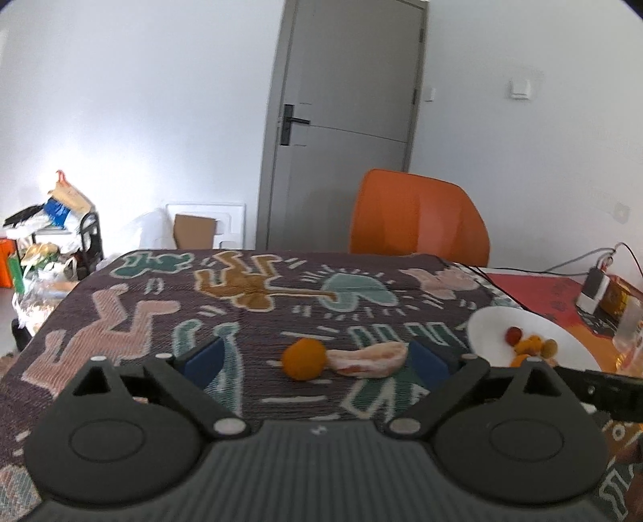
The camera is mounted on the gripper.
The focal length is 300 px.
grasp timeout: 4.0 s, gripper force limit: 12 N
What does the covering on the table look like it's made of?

It looks like woven fabric.

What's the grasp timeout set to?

4.0 s

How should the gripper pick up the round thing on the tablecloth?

Close slowly with a light grip so it doesn't get squashed or roll away.

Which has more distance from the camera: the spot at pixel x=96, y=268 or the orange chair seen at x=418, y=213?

The spot at pixel x=96, y=268

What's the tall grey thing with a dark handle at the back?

A closed door

